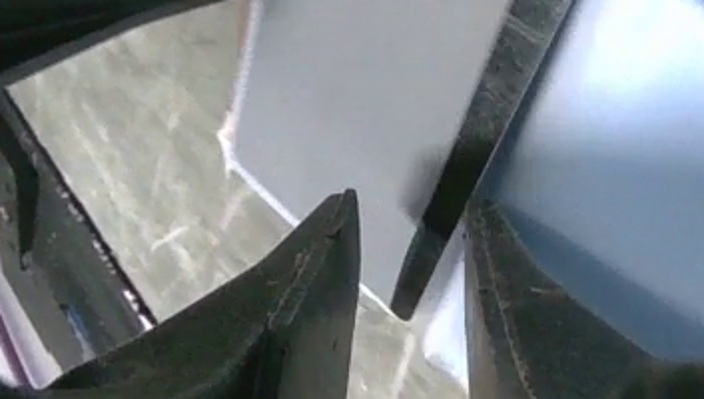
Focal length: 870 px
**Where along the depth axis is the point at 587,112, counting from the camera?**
0.122 m

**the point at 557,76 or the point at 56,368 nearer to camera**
The point at 557,76

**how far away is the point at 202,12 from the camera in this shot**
0.235 m

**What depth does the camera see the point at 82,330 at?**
0.412 m

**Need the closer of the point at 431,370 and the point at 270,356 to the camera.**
The point at 270,356

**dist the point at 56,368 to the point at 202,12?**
0.306 m

